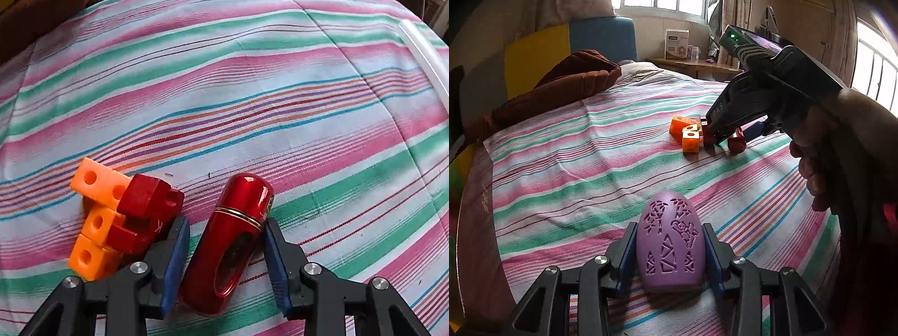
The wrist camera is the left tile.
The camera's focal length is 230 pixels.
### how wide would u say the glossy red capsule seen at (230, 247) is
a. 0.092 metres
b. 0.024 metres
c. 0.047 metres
b

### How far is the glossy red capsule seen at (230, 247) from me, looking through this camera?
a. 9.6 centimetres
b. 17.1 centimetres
a

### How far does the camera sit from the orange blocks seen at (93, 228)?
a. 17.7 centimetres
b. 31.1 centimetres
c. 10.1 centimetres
c

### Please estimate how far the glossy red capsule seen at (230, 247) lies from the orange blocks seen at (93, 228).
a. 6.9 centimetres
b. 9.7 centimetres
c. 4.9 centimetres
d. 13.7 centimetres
a

